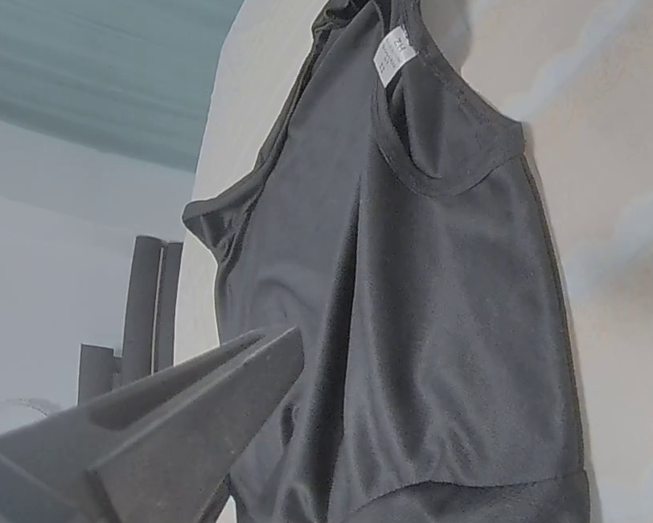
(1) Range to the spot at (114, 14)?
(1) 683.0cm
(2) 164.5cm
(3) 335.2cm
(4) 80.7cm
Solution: 2
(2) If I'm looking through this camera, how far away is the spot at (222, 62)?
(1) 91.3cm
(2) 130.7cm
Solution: 2
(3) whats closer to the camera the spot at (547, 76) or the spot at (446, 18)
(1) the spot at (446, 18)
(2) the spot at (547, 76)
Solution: 2
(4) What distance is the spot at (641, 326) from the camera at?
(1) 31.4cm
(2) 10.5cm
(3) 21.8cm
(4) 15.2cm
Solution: 2
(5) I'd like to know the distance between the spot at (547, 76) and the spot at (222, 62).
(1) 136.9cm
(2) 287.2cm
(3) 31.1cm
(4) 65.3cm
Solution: 1
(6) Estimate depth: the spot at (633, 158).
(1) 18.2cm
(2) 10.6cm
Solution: 2
